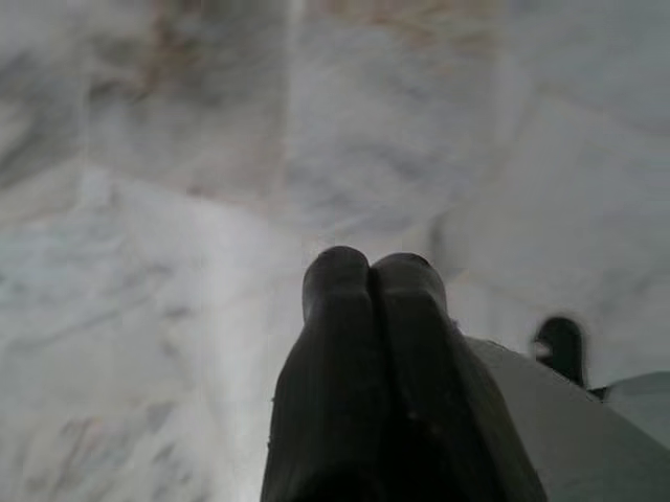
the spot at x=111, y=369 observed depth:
647 millimetres
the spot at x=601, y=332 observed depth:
623 millimetres
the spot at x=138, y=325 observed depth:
643 millimetres
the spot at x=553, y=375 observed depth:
202 millimetres
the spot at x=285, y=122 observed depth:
628 millimetres
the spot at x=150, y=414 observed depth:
649 millimetres
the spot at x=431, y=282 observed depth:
88 millimetres
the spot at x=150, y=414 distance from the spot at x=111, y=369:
90 millimetres
